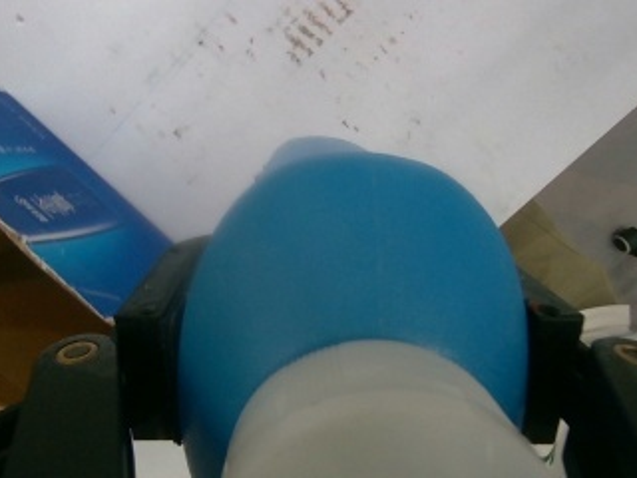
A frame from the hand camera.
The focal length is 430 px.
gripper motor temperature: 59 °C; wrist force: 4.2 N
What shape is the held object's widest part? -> It looks rounded, like a dome.
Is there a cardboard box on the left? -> Yes, part of an open cardboard box is visible on the left.
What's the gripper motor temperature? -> 59 °C
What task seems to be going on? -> Gripping and moving a bottle-like container
Which is farther from the spot the photo was taken from, the point at (367, 399) or the point at (460, 58)? -> the point at (460, 58)
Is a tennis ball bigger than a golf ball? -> Yes, a tennis ball is bigger than a golf ball.
Do you think the point at (112, 247) or the bottle located at (349, 289) is closer to the camera? -> the bottle located at (349, 289)
